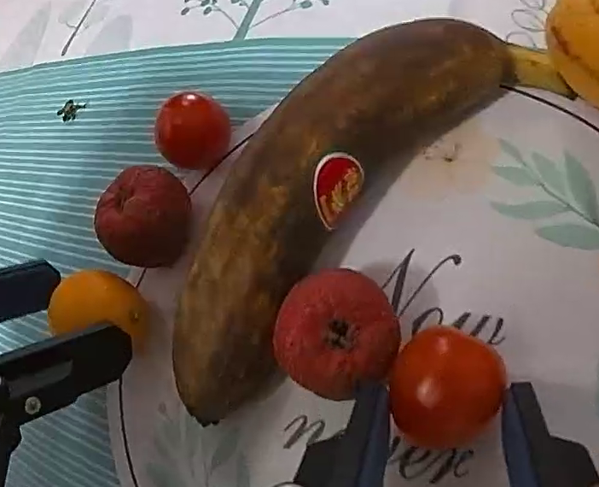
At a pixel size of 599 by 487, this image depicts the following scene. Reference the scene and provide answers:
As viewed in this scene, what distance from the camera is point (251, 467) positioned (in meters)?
0.146

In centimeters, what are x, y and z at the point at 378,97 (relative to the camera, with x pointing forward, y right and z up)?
(13.6, 2.0, 3.9)

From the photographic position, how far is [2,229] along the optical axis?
0.764ft

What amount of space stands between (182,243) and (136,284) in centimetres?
2.7

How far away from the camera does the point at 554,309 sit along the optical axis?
5.02 inches

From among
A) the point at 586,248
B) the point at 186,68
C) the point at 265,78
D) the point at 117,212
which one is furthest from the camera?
the point at 186,68

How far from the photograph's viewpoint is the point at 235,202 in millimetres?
138

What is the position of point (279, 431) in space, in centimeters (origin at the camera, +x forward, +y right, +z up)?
(14.6, -0.8, -5.4)

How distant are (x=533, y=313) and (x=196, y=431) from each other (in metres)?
0.109

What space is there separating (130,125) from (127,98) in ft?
0.057

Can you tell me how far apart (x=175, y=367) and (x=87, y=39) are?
207 mm

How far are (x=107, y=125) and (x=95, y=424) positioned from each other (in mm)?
126

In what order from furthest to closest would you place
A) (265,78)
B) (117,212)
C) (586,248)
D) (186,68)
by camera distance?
(186,68) > (265,78) > (117,212) > (586,248)

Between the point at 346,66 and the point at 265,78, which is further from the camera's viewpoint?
the point at 265,78

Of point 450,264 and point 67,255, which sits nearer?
point 450,264

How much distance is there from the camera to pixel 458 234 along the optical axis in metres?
0.145

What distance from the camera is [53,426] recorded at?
18.2 cm

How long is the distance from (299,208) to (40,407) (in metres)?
0.088

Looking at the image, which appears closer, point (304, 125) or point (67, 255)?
point (304, 125)

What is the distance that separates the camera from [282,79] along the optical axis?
0.629ft

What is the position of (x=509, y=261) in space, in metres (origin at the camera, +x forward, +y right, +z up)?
(0.137, 0.058, -0.005)

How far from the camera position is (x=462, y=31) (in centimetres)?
14.2

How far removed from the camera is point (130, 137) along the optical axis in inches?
8.40
